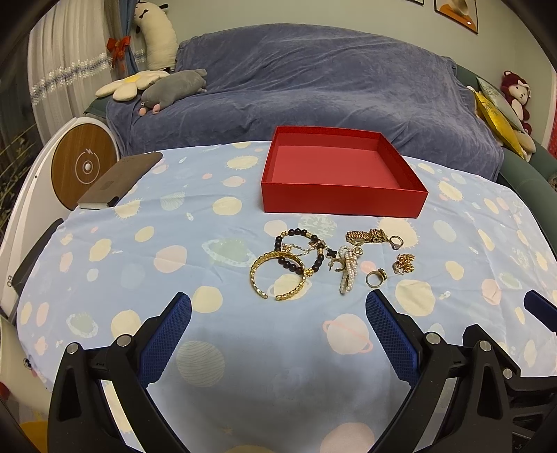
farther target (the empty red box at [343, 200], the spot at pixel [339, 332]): empty red box at [343, 200]
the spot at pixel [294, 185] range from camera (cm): 27
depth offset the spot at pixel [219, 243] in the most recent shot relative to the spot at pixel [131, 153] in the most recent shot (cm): -66
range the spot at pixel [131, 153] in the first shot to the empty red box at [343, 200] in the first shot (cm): 118
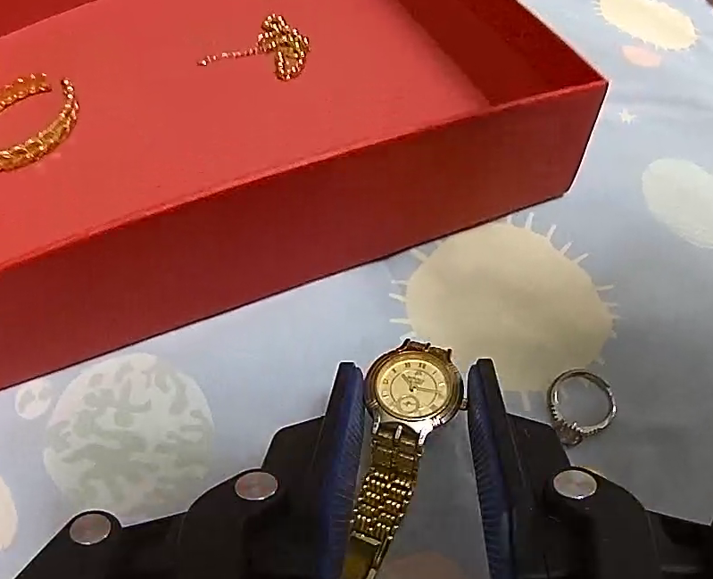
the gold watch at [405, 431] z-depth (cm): 12
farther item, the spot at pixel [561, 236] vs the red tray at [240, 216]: spot at pixel [561, 236]
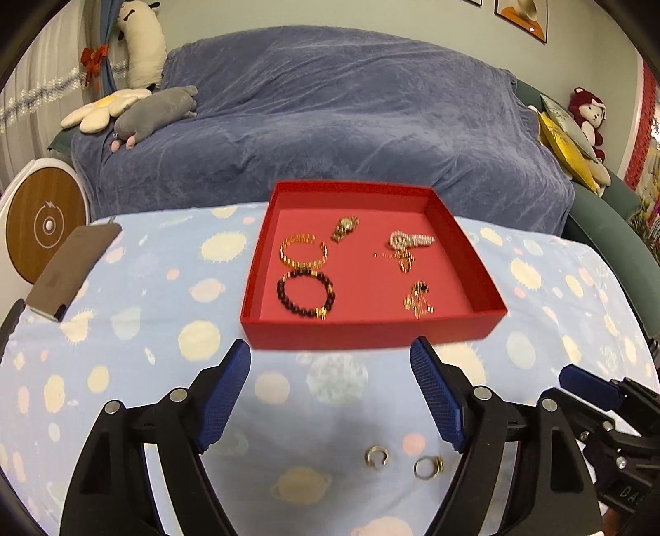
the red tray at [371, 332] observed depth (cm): 20
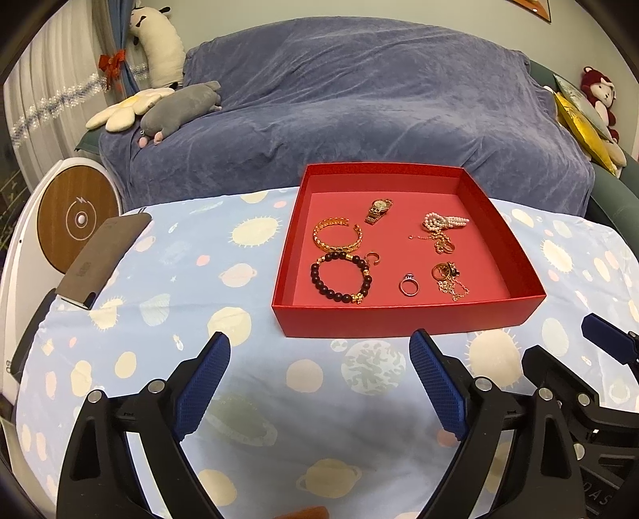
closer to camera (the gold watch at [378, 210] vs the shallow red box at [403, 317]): shallow red box
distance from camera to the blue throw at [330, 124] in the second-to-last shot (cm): 75
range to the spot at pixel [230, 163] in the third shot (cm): 71
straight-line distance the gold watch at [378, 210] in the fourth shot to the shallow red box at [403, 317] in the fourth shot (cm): 17
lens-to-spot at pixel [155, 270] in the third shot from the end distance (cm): 13
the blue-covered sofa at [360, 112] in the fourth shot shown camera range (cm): 69
